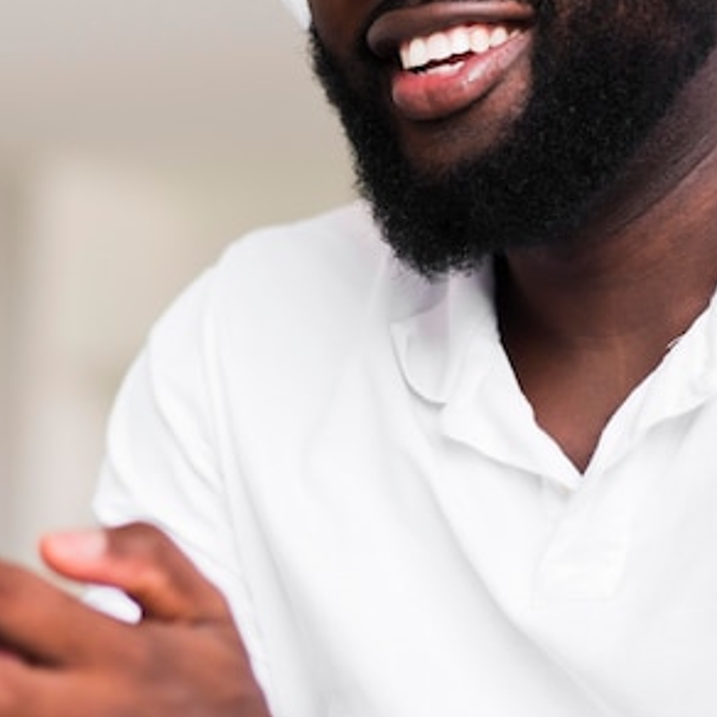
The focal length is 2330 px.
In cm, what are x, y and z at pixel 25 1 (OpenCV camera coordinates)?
(-88, -95, 615)

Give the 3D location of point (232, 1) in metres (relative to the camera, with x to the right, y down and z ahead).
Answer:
(-0.33, -0.93, 6.05)

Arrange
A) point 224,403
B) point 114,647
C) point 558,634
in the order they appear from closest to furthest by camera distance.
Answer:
point 114,647, point 558,634, point 224,403

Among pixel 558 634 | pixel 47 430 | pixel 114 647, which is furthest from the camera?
pixel 47 430

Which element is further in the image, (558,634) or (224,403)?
(224,403)

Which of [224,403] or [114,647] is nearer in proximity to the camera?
[114,647]

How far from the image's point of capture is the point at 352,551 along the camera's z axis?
4.29 ft

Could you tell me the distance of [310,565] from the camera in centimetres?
131

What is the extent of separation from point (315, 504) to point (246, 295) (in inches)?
7.3

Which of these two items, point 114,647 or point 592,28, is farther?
point 592,28

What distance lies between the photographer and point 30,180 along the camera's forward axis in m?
7.68

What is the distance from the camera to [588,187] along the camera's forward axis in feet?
4.30

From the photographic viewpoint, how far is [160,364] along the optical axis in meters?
1.44

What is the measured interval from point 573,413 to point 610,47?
21 centimetres

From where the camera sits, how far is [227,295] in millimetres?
1460

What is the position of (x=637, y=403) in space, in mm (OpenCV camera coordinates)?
(148, 24, 1236)

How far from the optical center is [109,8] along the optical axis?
20.1ft

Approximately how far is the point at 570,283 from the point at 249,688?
0.64 m

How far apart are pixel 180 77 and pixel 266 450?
17.5 ft

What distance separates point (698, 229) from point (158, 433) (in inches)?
13.8

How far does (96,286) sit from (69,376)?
12.8 inches

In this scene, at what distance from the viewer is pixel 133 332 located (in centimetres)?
787

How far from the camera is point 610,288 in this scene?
134 cm
